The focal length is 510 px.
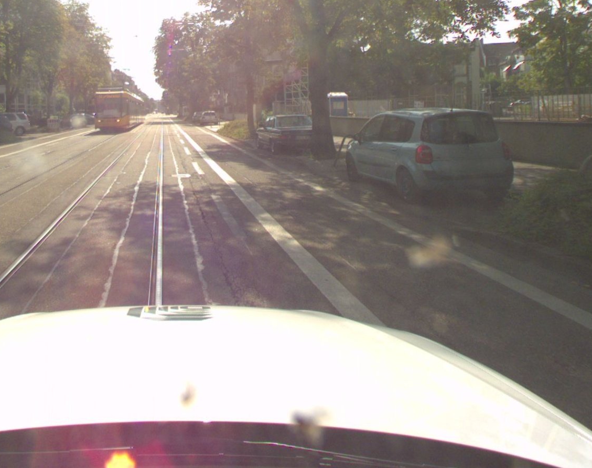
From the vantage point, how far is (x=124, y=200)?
817cm

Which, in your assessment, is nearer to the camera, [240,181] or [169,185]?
[169,185]

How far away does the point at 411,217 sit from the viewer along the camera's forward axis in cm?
826

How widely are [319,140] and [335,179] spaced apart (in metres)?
3.71

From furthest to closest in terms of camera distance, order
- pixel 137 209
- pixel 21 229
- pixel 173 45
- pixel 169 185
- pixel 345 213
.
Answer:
pixel 173 45 > pixel 169 185 > pixel 345 213 > pixel 137 209 > pixel 21 229

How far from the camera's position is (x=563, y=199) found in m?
6.37

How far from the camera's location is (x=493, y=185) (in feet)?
32.3

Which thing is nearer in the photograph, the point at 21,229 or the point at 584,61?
the point at 21,229

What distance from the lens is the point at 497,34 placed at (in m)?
12.0

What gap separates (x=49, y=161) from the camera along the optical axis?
14.3 metres

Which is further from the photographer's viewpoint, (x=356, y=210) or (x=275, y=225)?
(x=356, y=210)

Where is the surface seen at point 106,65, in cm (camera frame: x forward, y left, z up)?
(6069, 2434, 2106)

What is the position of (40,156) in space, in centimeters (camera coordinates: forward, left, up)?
(1571, 852, 232)

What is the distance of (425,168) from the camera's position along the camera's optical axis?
29.7 feet

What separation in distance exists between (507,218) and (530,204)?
387mm

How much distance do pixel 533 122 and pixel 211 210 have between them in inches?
367

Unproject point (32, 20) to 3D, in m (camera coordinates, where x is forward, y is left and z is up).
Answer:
(29.36, 17.42, 13.67)

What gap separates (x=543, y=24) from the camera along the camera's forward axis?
50810 millimetres

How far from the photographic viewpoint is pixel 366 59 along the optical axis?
176 feet

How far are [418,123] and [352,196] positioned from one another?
1728 mm

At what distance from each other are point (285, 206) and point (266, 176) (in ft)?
12.8

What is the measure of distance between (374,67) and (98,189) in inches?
1655

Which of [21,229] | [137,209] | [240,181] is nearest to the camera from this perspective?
[21,229]
